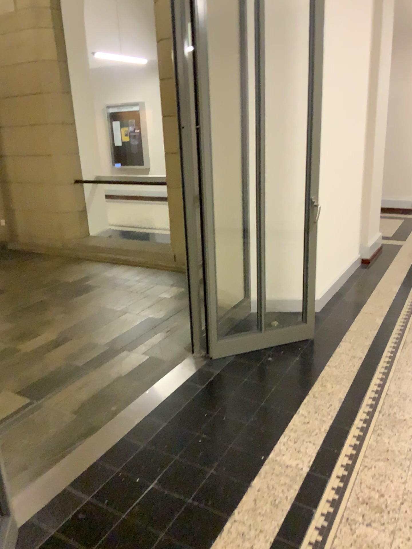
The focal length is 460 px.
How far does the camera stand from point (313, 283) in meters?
3.31

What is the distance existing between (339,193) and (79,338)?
267cm

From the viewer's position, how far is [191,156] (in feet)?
9.28

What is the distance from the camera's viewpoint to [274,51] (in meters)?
3.35

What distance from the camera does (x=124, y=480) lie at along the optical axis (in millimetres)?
2133

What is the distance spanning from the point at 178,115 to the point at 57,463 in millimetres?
2055

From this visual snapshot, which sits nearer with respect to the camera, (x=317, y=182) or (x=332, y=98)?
(x=317, y=182)

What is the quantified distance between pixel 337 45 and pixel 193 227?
7.64 ft

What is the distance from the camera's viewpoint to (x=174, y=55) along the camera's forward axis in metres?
2.69

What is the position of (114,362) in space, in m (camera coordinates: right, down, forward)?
(-0.65, 0.67, 3.25)

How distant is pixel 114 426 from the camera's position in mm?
2525

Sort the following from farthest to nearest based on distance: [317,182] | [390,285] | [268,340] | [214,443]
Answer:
[390,285] > [268,340] > [317,182] > [214,443]

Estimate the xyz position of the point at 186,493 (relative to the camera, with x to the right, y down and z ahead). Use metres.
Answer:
(-0.08, 1.01, 2.04)

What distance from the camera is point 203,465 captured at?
2201 mm

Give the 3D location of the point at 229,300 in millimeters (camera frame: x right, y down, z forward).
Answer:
(208, 269, 3855)

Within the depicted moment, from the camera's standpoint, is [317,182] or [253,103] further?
[253,103]

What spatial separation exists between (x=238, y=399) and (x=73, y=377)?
114cm

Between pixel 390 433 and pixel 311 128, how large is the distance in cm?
187

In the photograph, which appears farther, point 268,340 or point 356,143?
point 356,143

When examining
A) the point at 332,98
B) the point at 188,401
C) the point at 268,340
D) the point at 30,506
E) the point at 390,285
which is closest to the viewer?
the point at 30,506

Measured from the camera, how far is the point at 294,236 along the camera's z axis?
12.4 ft

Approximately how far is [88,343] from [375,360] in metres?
2.13

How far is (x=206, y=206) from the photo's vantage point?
286cm
